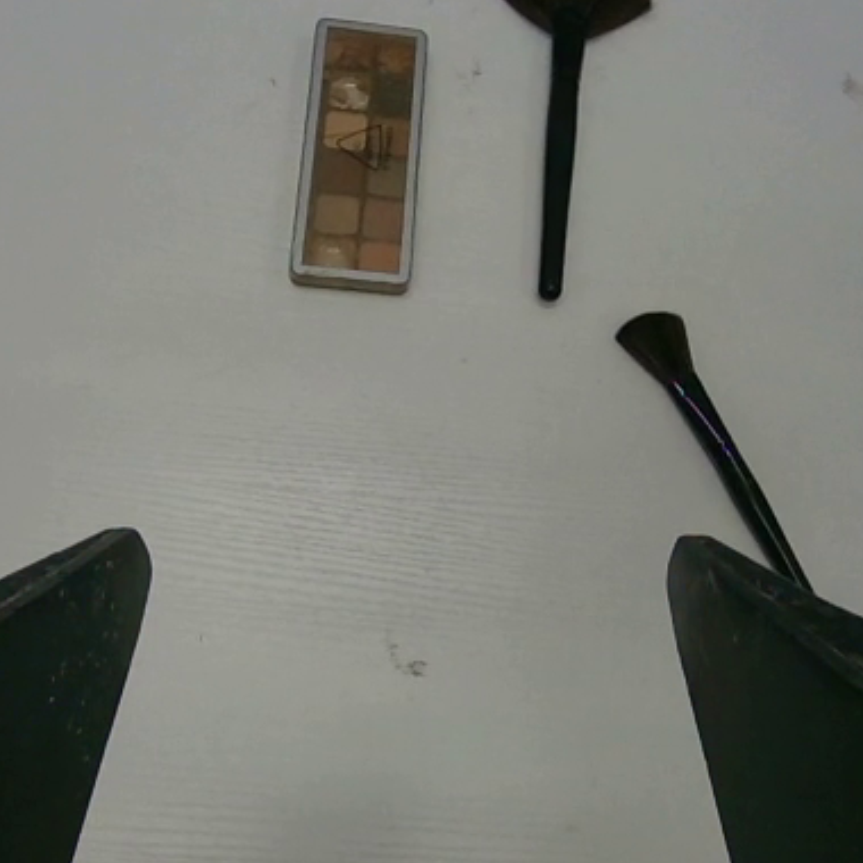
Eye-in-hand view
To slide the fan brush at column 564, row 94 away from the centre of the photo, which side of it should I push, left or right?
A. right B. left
B
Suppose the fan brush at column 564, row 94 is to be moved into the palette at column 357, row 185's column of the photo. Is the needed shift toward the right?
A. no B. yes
A
